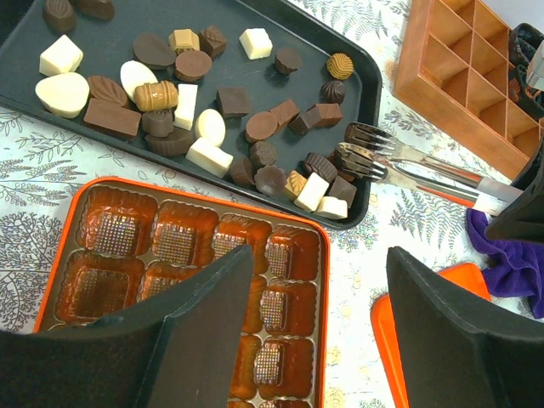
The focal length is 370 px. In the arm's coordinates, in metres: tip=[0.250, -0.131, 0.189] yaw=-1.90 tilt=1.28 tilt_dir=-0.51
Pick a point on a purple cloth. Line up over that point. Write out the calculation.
Purple cloth: pixel (535, 272)
Where the gripper would land: (208, 299)
Gap right in the picture: about 0.408 m
Gap up in the picture: about 0.054 m
Picture right, in the arm's axes = (cos(yaw), sin(yaw)) = (cos(-1.90), sin(-1.90)) = (-0.323, -0.946)
Picture up, in the arm's axes = (-sin(yaw), cos(yaw)) = (0.946, -0.323)
Move = gap right * picture right + gap up * picture up = 0.408 * (-0.323, -0.946) + 0.054 * (0.946, -0.323) = (-0.081, -0.403) m
Target = tip + move = (0.250, -0.131) + (-0.081, -0.403) = (0.169, -0.534) m
Distance to move = sqrt((-0.081)^2 + (-0.403)^2) = 0.411 m
Lined up before the move (within 0.02 m)? 0.411 >= 0.02, so no
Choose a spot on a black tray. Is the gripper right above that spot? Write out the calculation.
Black tray: pixel (7, 33)
Where the gripper would land: (208, 299)
Gap right in the picture: about -0.172 m
Gap up in the picture: about 0.182 m
Picture right, in the arm's axes = (cos(yaw), sin(yaw)) = (cos(-1.90), sin(-1.90)) = (-0.323, -0.946)
Picture up, in the arm's axes = (-sin(yaw), cos(yaw)) = (0.946, -0.323)
Move = gap right * picture right + gap up * picture up = -0.172 * (-0.323, -0.946) + 0.182 * (0.946, -0.323) = (0.228, 0.104) m
Target = tip + move = (0.250, -0.131) + (0.228, 0.104) = (0.478, -0.027) m
Distance to move = sqrt(0.228^2 + 0.104^2) = 0.251 m
Lined up (within 0.02 m)? 0.251 >= 0.02, so no
